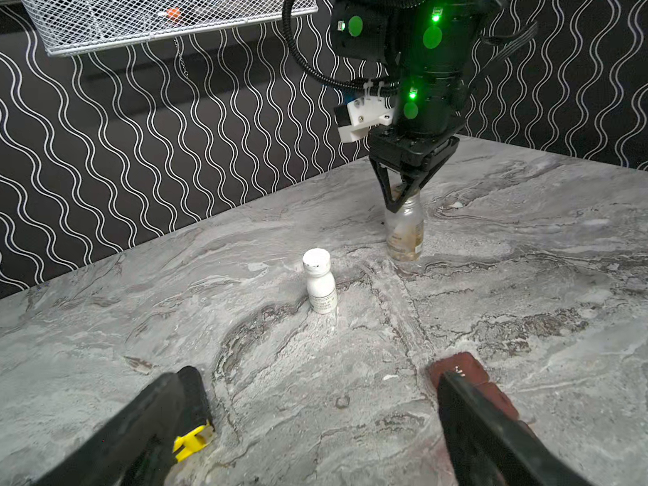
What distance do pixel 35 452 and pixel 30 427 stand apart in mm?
35

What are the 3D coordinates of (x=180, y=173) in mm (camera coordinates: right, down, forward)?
(-304, -137, 565)

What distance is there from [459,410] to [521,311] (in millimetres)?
289

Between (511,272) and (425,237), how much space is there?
118 mm

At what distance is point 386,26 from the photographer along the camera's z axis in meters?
0.241

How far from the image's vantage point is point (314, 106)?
65.7 cm

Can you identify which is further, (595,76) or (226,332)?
(595,76)

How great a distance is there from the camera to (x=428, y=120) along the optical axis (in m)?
0.270

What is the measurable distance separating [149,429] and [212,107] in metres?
0.593

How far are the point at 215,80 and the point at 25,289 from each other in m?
0.497

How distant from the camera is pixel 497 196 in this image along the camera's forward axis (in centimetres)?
50.2

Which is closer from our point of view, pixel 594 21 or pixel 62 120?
pixel 62 120

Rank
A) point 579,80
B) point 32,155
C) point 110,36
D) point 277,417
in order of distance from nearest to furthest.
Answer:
point 277,417 → point 110,36 → point 32,155 → point 579,80

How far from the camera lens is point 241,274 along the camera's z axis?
42.8 cm

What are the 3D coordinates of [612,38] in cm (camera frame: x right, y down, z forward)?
(50.8, -33.8, 50.1)

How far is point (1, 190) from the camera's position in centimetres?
43.6

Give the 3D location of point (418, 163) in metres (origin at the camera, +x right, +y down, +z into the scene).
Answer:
(0.091, -0.074, 0.274)

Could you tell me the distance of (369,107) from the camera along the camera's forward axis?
1.071ft

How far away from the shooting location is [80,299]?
431 mm

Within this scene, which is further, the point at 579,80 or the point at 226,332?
the point at 579,80

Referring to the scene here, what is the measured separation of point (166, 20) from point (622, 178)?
0.762m

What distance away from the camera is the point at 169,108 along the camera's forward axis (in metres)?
0.513

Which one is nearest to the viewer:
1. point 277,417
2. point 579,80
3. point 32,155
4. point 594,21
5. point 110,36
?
point 277,417
